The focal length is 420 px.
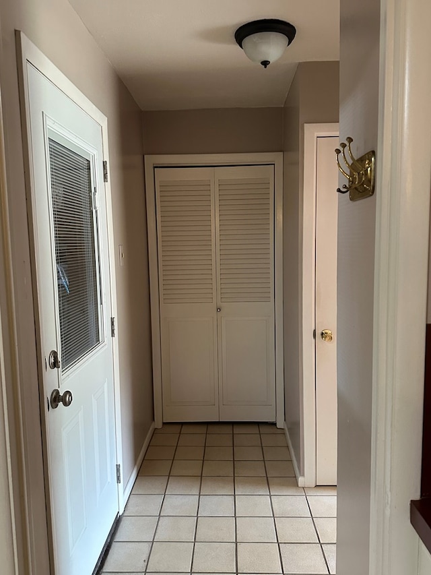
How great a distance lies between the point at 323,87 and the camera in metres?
2.33

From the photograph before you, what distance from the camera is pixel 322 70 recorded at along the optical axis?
7.62 ft

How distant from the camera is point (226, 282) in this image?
3.28 m

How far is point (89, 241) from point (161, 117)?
1.63 meters

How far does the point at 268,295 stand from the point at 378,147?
2409mm

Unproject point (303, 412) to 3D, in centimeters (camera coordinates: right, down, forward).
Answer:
(52, 74, 249)

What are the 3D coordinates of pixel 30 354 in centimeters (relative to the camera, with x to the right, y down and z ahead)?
(-57, 21, 129)

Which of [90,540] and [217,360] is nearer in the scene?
[90,540]

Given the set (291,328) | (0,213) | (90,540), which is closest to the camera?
(0,213)

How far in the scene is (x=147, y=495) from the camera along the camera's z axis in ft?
8.05

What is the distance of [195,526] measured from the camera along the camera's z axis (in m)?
2.17

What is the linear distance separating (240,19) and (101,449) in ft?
6.75

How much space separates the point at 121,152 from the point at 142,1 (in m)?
0.90

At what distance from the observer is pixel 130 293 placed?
2.67 metres

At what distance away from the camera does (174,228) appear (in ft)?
10.6

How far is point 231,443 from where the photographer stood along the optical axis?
3.09 metres

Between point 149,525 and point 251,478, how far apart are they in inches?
28.1

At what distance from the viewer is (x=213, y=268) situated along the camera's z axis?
128 inches

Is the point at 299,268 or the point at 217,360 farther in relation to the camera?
the point at 217,360

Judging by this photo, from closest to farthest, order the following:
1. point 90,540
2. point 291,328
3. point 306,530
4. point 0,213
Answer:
point 0,213, point 90,540, point 306,530, point 291,328

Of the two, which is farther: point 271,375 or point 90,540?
point 271,375

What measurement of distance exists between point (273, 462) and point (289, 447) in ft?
0.70

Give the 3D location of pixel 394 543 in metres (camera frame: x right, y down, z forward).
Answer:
(0.38, 0.54, 0.89)
